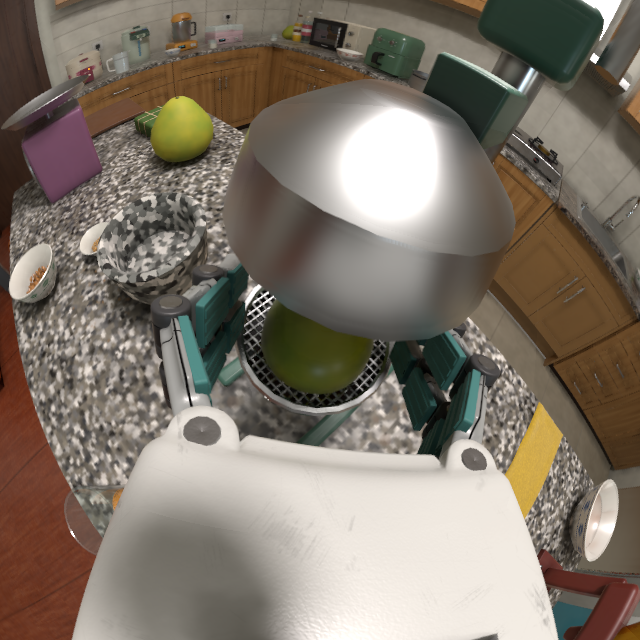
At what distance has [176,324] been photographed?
0.077 metres

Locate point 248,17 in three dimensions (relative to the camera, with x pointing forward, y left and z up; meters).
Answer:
(1.346, 0.649, 2.746)

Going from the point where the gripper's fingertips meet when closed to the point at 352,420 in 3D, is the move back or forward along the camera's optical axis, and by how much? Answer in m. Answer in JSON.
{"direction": "forward", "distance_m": 0.189}

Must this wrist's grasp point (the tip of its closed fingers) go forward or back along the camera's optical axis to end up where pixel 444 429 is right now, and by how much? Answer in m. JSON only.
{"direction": "back", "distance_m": 0.067}

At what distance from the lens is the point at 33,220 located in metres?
0.374

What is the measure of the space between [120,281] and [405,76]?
188.4 centimetres

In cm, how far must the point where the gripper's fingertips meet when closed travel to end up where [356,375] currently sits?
4.1

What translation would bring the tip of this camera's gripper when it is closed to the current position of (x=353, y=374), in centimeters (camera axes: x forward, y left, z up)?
(1.1, -1.6, -3.2)

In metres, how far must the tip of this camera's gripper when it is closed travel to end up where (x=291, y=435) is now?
0.223

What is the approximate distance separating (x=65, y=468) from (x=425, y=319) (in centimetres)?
46.1

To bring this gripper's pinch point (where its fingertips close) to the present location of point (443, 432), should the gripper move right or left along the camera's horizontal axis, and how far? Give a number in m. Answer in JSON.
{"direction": "right", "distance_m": 0.038}

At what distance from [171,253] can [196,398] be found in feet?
1.243

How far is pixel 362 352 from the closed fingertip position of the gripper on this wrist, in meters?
0.029

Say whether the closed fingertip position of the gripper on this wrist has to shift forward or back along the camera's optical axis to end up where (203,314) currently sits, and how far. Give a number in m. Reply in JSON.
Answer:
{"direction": "back", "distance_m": 0.058}

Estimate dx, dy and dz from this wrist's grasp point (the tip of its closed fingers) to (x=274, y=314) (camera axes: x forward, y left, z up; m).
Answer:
(0.011, 0.030, 0.003)

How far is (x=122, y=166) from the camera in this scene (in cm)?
47.8

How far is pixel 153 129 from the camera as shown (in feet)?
1.348

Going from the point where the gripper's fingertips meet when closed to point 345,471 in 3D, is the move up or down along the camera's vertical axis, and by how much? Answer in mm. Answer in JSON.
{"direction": "down", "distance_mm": 29}

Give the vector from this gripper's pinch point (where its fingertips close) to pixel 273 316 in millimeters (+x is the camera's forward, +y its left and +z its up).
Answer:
(11, 31, 2)

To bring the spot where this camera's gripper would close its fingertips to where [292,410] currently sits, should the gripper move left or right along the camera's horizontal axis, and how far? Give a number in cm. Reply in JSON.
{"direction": "left", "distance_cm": 2.0}
